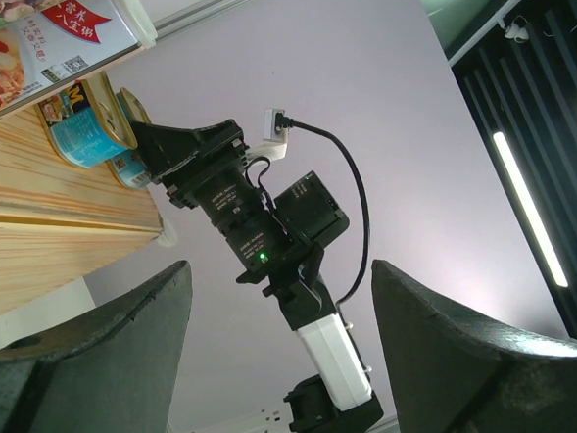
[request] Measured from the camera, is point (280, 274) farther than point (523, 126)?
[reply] no
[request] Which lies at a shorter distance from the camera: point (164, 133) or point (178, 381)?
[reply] point (164, 133)
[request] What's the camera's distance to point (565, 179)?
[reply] 227.2 cm
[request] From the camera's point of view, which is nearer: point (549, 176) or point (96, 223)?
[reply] point (96, 223)
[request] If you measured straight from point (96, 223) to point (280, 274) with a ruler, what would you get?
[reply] 19.0 cm
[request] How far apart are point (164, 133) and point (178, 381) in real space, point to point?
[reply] 67.6 cm
